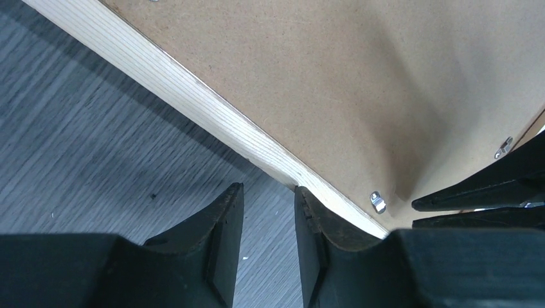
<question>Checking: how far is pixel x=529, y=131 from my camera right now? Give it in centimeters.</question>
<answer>Looks like 26.5 centimeters.</answer>
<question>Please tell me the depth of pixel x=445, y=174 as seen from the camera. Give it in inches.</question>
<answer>9.1 inches.</answer>
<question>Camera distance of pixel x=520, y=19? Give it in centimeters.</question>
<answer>Around 20.5 centimeters.</answer>
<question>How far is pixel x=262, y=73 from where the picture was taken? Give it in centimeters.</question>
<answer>Around 13.5 centimeters.</answer>
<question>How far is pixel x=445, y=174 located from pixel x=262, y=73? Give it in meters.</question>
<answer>Best guess: 0.187 meters.</answer>
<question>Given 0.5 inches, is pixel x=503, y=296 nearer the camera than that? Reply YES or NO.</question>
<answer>NO</answer>
